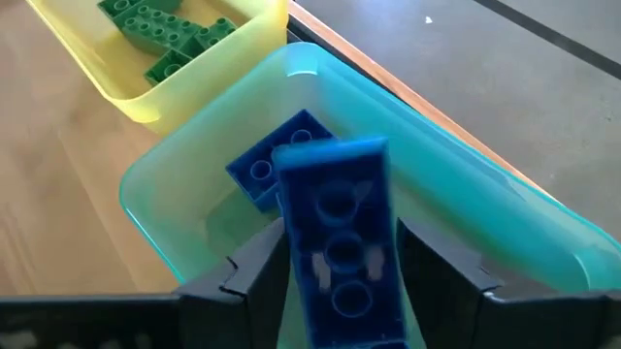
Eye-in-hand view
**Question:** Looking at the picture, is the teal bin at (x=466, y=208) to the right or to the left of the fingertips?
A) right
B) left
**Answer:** A) right

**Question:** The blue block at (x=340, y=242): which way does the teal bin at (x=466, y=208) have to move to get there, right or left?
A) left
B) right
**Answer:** A) left

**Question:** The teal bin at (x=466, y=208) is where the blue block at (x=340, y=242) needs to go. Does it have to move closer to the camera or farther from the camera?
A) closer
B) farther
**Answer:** B) farther

